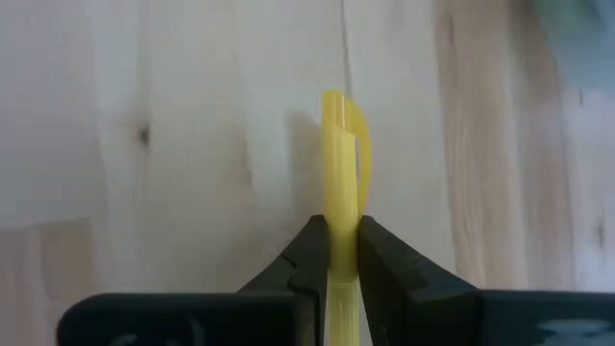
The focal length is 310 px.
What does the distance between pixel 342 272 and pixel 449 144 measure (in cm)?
7.9

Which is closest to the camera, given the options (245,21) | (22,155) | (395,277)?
(395,277)

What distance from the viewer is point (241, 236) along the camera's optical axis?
0.364 ft

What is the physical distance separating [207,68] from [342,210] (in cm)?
6.7

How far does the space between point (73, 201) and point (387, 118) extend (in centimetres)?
11.5

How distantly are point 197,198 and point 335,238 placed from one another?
1.92 inches

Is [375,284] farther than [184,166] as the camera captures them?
No

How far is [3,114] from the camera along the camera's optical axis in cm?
9.0

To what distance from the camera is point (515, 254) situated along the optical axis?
151 millimetres

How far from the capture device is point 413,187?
0.133 m

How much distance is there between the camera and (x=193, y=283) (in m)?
0.106

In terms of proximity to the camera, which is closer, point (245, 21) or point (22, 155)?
point (22, 155)

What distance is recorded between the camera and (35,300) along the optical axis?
0.302ft

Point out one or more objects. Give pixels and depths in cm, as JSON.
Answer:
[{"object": "yellow pen", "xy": [338, 163], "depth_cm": 9.8}]

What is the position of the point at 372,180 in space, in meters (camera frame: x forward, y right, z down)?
(0.127, 0.026, 0.002)

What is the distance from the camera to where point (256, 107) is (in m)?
0.113

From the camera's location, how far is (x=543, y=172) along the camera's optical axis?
15.8 centimetres

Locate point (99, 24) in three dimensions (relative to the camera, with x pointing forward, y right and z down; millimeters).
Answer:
(98, -67, -48)
